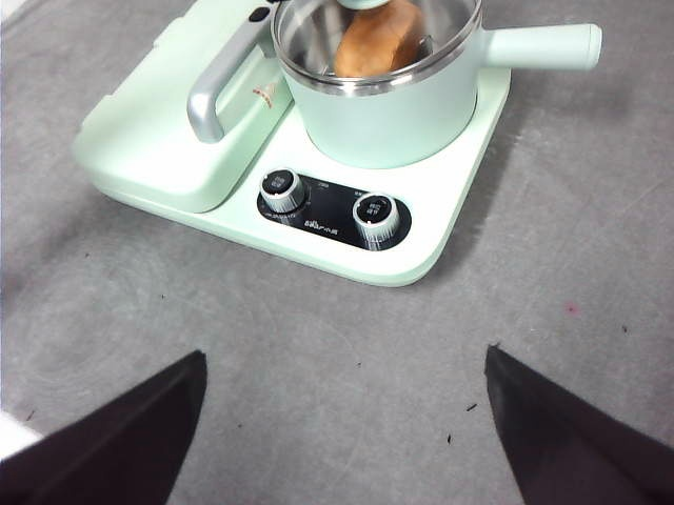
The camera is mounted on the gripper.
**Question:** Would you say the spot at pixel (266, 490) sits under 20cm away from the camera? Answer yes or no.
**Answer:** no

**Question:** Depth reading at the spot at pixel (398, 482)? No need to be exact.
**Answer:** approx. 32cm

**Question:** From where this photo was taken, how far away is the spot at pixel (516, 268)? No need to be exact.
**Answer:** approx. 38cm

